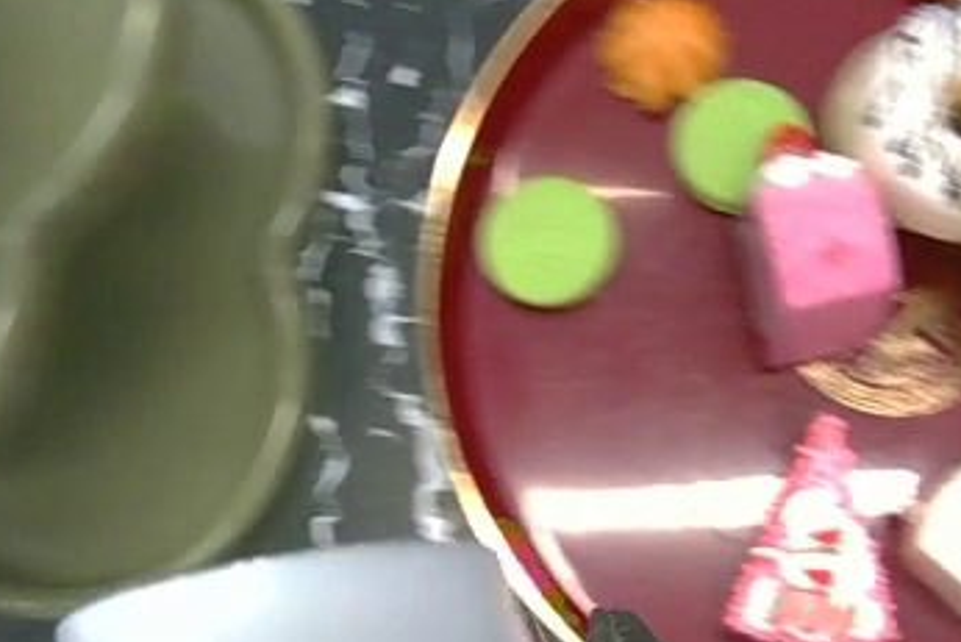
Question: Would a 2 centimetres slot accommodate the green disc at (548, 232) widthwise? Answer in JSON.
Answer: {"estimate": false}

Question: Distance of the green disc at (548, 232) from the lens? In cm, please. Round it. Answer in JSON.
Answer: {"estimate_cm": 40}

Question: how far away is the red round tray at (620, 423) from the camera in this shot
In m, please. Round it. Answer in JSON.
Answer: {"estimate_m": 0.40}

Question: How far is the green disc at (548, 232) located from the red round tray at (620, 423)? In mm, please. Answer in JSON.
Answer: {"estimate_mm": 68}

